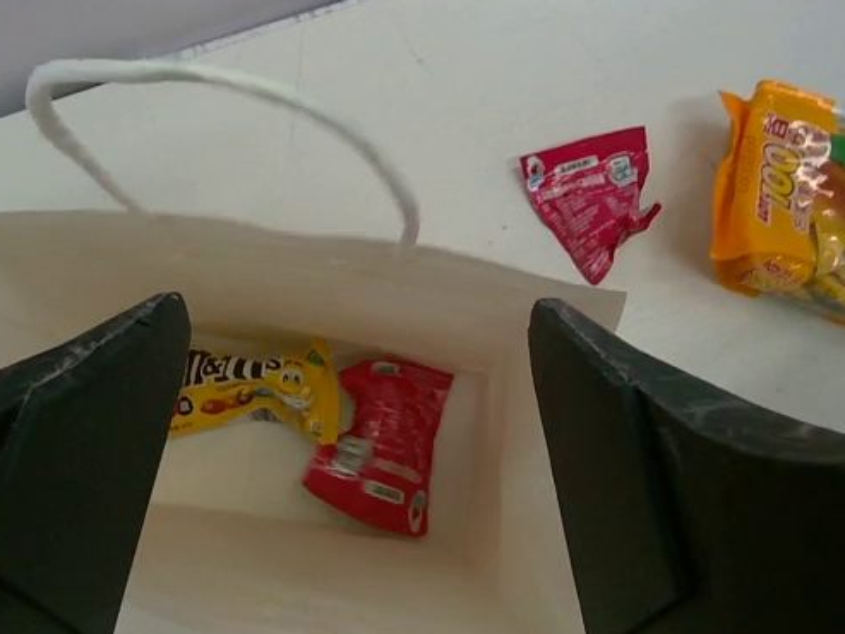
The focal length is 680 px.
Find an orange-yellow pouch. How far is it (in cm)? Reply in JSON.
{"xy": [828, 196], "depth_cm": 42.5}
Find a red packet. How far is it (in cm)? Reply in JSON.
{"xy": [585, 185], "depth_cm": 47.3}
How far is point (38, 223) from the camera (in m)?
0.197
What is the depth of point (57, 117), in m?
0.500
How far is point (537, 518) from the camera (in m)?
0.404
